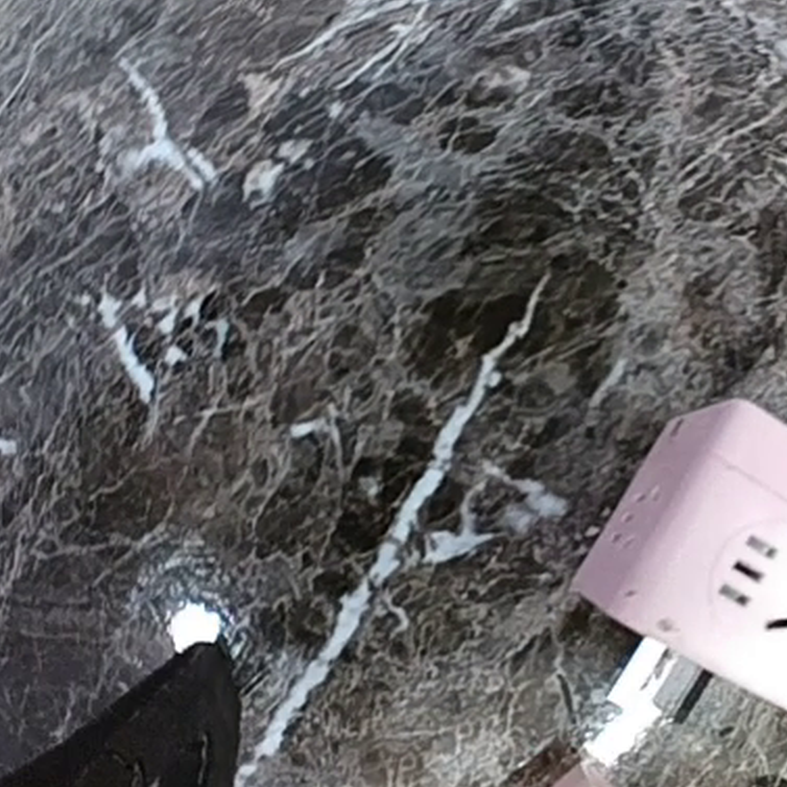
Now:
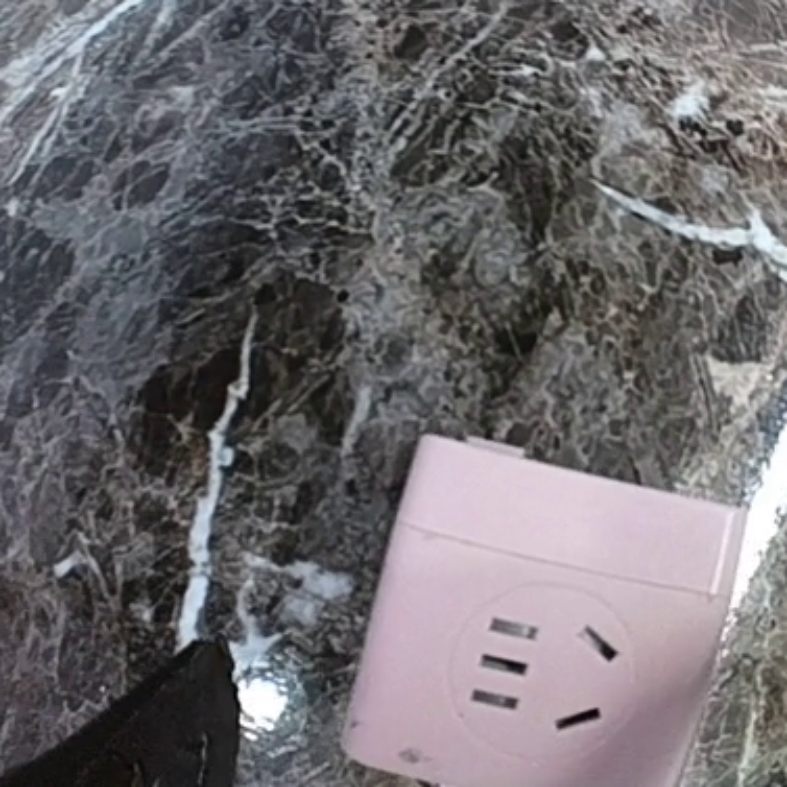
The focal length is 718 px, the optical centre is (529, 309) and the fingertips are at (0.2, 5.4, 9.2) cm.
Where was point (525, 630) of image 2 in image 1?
[766, 550]
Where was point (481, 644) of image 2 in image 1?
[738, 551]
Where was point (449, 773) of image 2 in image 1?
[688, 644]
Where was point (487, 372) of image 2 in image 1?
[714, 376]
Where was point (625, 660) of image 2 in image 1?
out of view
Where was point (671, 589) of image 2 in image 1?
out of view
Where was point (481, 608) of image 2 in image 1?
[747, 526]
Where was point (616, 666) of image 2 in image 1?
out of view
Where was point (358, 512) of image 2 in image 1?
[589, 453]
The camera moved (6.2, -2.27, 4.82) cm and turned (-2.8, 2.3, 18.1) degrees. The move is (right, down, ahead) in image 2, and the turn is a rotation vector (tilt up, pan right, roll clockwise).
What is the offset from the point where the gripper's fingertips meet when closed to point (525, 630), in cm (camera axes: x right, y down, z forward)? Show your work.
Match in image 1: (766, 550)
Lens distortion: too large to triangulate
Depth ≈ 10.7 cm
Right of the camera ≈ -0.1 cm
Down from the camera ≈ 5.1 cm
From the fingertips = (right, down, depth) - fingertips = (-0.1, 5.1, 10.7) - (0.2, 5.4, 9.2) = (-0.3, -0.3, 1.5) cm
Would closing now pinch that exact spot? maybe
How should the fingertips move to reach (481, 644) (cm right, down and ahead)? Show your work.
Match in image 1: (738, 551)
Lens distortion: too large to triangulate
Depth ≈ 10.6 cm
Right of the camera ≈ -0.8 cm
Down from the camera ≈ 5.3 cm
From the fingertips = (right, down, depth) - fingertips = (-0.8, 5.3, 10.6) - (0.2, 5.4, 9.2) = (-1.0, -0.1, 1.4) cm
Would closing now pinch that exact spot? maybe
